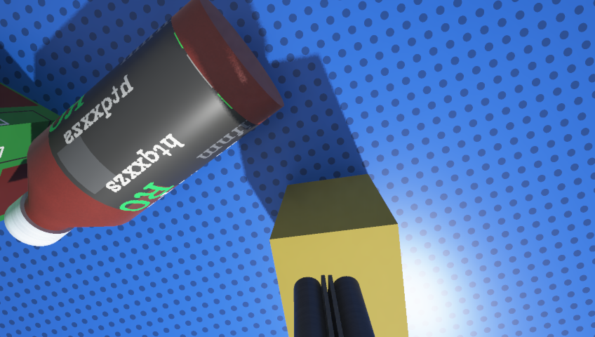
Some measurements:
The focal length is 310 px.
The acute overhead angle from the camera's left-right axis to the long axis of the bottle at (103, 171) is 36°.
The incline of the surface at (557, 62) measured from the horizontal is 0°.
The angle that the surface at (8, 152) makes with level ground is 90°.
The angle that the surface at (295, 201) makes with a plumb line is 0°.
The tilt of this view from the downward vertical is 14°.
